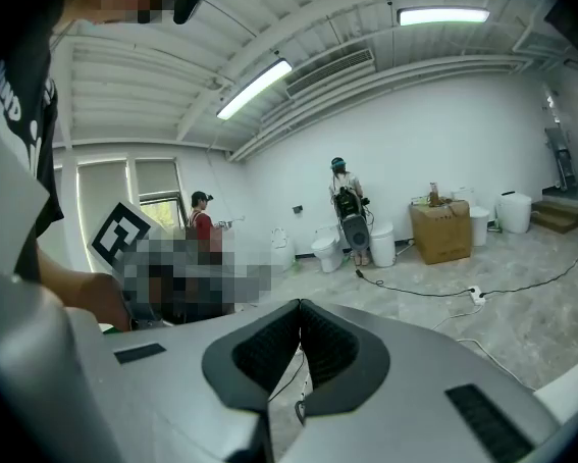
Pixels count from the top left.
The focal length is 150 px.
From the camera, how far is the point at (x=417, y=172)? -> 177 cm
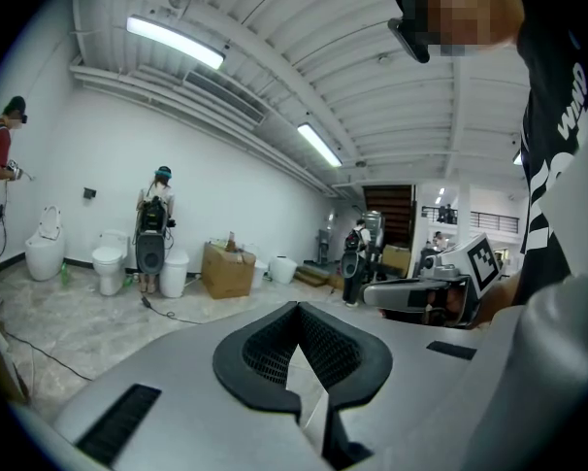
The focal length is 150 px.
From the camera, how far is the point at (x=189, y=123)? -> 168 cm
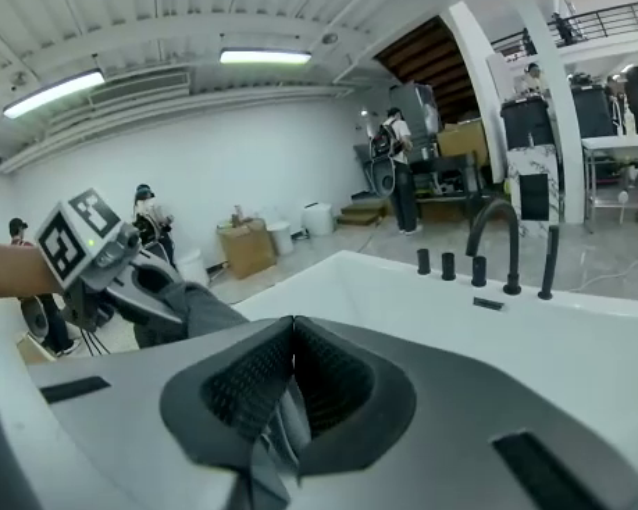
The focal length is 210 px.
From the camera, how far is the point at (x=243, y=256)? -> 255 cm
